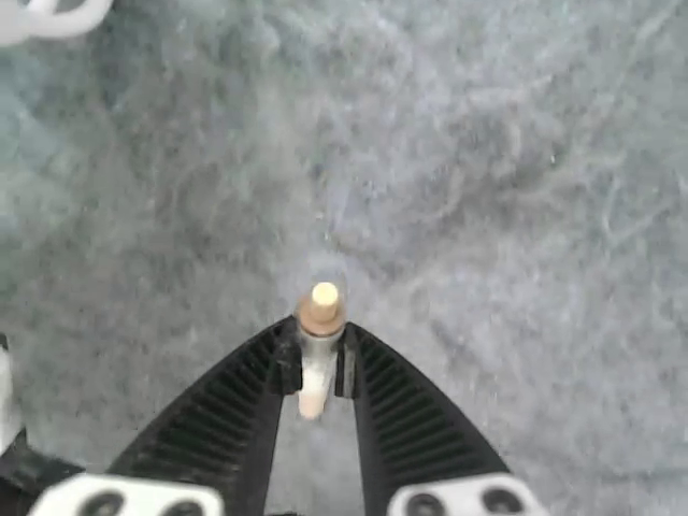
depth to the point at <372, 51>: 155 mm
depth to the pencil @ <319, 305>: 118 mm
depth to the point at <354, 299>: 196 mm
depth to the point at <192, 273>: 193 mm
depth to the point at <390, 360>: 119 mm
